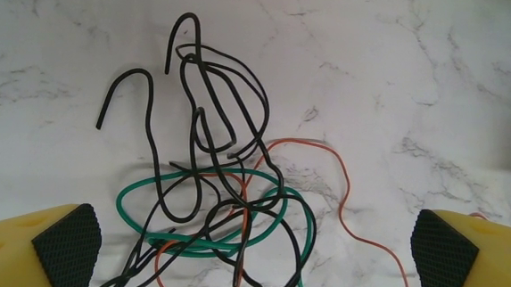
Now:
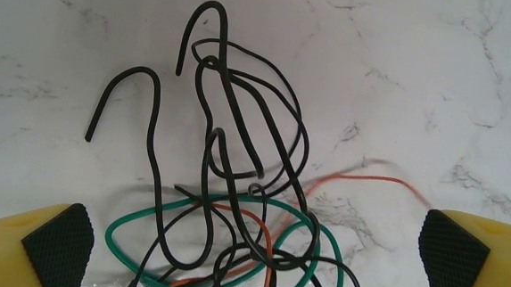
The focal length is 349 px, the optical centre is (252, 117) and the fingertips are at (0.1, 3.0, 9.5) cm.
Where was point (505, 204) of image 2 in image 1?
[451, 169]
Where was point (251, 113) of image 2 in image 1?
[224, 95]
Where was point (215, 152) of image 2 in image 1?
[200, 132]
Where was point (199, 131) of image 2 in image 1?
[186, 117]
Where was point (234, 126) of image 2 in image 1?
[212, 106]
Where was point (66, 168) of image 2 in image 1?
[82, 152]
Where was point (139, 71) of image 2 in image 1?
[136, 72]
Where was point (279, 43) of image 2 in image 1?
[245, 44]
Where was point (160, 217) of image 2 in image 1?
[159, 184]
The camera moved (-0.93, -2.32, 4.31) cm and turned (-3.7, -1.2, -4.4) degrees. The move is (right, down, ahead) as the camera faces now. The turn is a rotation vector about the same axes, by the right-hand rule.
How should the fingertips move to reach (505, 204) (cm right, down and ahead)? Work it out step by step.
In image 1: (451, 169)
Lens distortion: small
Without the rotation = (451, 169) rotated by (3.7, 1.2, 4.4) degrees = (455, 162)
Disparity in x = 455 − 505 = -50 px
Pixels from centre = 455 − 252 = 203 px
Depth = (focal length × move right − pixels from centre × move ahead) / disparity = (349 × (-0.93) − 203 × 4.31) / (-50) = (-324.57 − 874.93) / (-50) = -1199.5 / (-50) = 24.0 cm
Right of the camera ≈ 17.6 cm
Down from the camera ≈ 6.0 cm
From the fingertips = (right, down, depth) − fingertips = (17.6, 6.0, 24.0) − (0.1, 3.0, 9.5) = (17.5, 3.0, 14.5) cm
If I closed now, would that point be between the fingertips? no
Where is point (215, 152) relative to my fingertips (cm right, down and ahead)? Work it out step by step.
In image 1: (200, 132)
Lens distortion: small
Without the rotation = (200, 132) rotated by (3.7, 1.2, 4.4) degrees = (207, 106)
Disparity in y = 106 − 152 = -46 px
Pixels from centre = 106 − 117 = -11 px
Depth = (focal length × move down − pixels from centre × move ahead) / disparity = (349 × (-2.32) − (-11) × 4.31) / (-46) = (-809.68 − (-47.41)) / (-46) = -762.27 / (-46) = 16.6 cm
Right of the camera = (x − centre x) × depth / focal length = (215 − 252) × 16.6 / 349 = -1.8 cm
Down from the camera = (y − centre y) × depth / focal length = (152 − 117) × 16.6 / 349 = 1.7 cm
From the fingertips = (right, down, depth) − fingertips = (-1.8, 1.7, 16.6) − (0.1, 3.0, 9.5) = (-1.9, -1.3, 7.1) cm
If I closed now, would that point be between the fingertips? no
